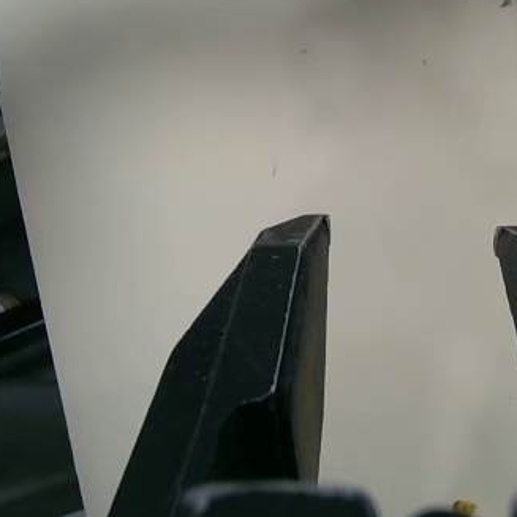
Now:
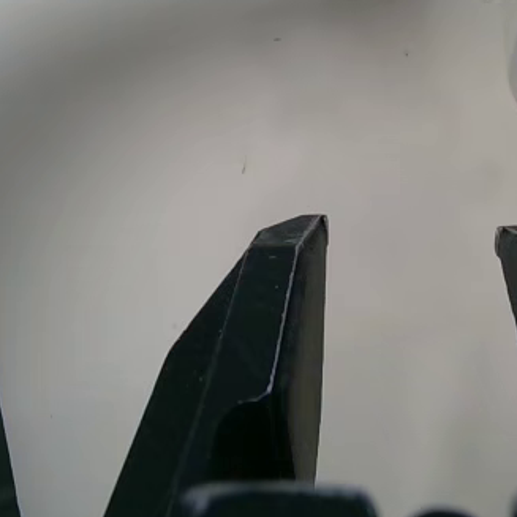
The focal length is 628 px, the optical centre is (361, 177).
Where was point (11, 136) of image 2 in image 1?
[65, 145]
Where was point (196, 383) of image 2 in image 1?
on the gripper
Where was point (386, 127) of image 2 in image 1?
[406, 131]
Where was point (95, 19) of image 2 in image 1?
[137, 37]
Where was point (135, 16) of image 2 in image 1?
[173, 34]
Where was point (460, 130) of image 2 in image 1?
[476, 133]
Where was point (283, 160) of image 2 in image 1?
[311, 163]
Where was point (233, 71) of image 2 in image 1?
[264, 83]
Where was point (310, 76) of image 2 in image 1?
[335, 86]
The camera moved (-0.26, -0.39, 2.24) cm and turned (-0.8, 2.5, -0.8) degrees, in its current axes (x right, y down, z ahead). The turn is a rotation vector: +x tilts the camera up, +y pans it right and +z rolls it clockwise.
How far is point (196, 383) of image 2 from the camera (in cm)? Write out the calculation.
In image 1: it moves with the camera, so can't triangulate
Depth by eye ≈ 6.2 cm
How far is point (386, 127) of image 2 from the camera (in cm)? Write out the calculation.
In image 1: (406, 131)
Lens distortion: small
Corrected for the turn = (406, 131) rotated by (0.8, -2.5, 0.8) degrees = (379, 123)
Parallax in x = 379 − 386 = -7 px, too small to triangulate
Depth by eye ≈ 30.2 cm
